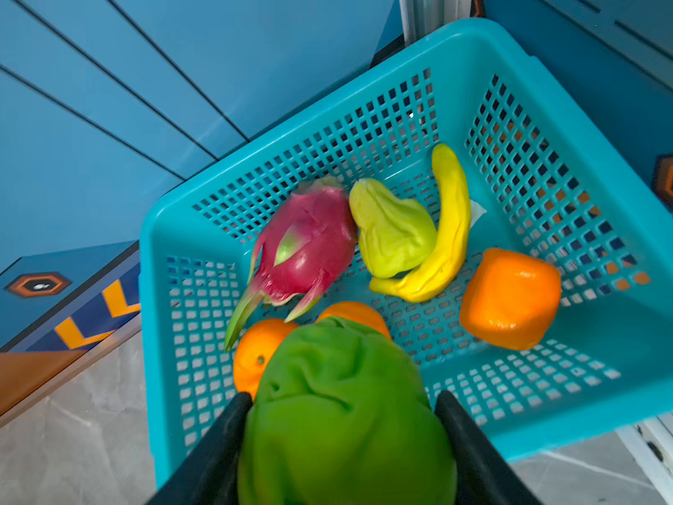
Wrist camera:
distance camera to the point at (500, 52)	0.197m
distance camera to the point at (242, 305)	0.270m
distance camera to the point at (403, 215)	0.234m
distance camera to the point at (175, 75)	0.210m
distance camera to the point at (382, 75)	0.227m
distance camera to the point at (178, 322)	0.260m
